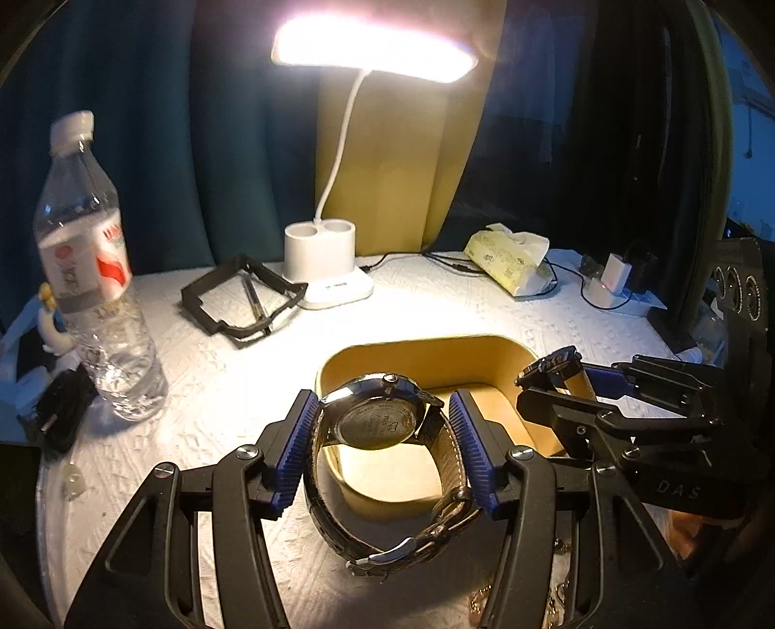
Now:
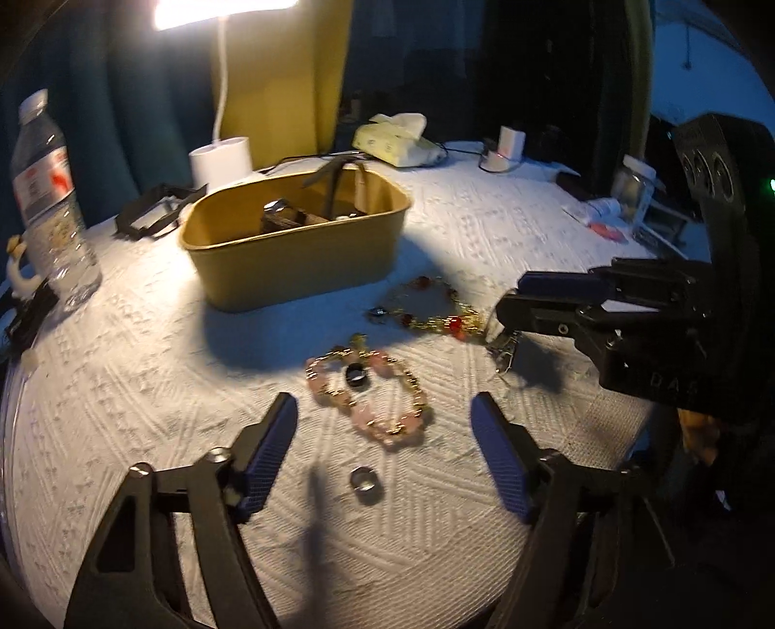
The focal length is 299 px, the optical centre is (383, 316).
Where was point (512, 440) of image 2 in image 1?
on the gripper
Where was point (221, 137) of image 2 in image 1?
[323, 215]
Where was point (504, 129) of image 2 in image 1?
[612, 258]
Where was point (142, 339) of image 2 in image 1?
hidden
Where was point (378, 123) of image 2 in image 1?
[494, 232]
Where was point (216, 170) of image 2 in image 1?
[315, 259]
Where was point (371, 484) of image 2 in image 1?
out of view
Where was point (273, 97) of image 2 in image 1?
[389, 179]
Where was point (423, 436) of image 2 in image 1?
out of view
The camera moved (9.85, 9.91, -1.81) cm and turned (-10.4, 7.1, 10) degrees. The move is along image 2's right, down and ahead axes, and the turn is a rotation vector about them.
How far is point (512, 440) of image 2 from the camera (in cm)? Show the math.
Same point in image 1: it moves with the camera, so can't triangulate
Depth by eye ~ 7.8 cm
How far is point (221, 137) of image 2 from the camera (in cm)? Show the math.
Same point in image 1: (323, 215)
Lens distortion: too large to triangulate
Depth by eye ~ 36.9 cm
